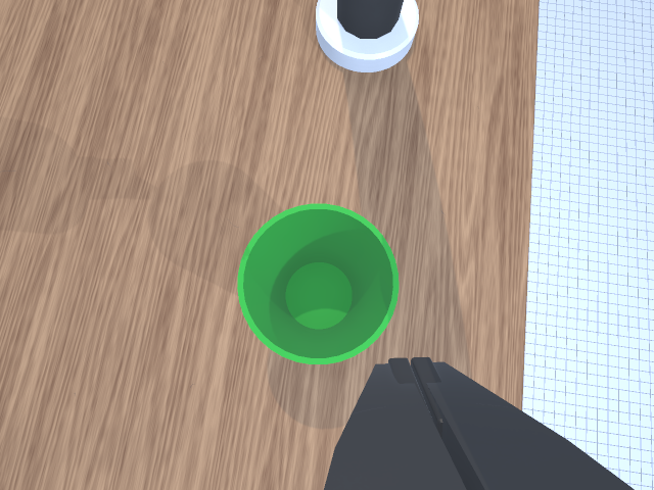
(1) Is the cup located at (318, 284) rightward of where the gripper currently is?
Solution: no
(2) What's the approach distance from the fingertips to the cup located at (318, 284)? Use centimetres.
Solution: about 18.2 centimetres
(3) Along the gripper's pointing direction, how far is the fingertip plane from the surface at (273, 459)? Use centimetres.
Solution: about 12.9 centimetres
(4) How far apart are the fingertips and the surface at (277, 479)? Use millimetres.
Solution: about 217 millimetres
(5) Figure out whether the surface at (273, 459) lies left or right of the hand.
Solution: left
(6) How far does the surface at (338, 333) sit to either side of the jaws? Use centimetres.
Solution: 1.3 centimetres to the left
